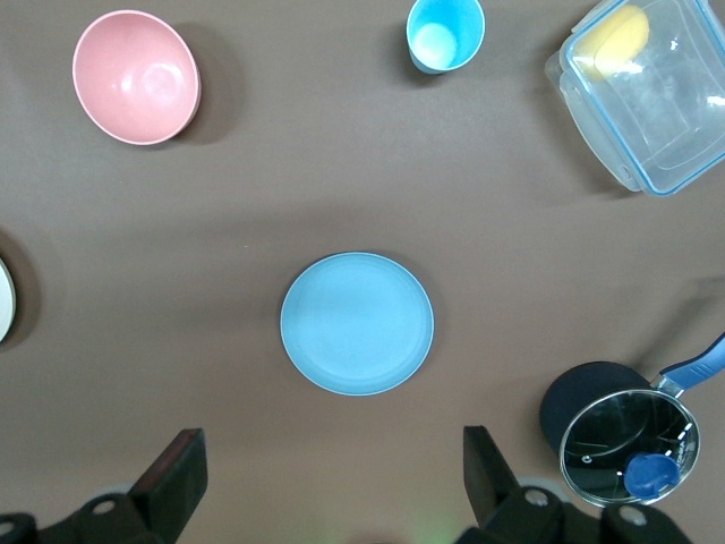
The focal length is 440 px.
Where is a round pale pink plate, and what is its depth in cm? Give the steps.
Pixel: (137, 84)
Edges: (81, 104), (189, 50)
Apparent span = sqrt((189 - 81)^2 + (104 - 50)^2) = 121 px
Physical span: about 13.3 cm
Depth = focal length * physical span / apparent span = 440 * 13.3 / 121 = 48.4 cm
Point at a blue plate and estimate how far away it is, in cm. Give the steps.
Pixel: (356, 322)
Edges: (281, 324), (433, 324)
Apparent span = 433 - 281 = 152 px
Physical span: about 20.1 cm
Depth = focal length * physical span / apparent span = 440 * 20.1 / 152 = 58.2 cm
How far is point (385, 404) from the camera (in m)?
0.627
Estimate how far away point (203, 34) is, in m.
0.508
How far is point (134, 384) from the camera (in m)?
0.626
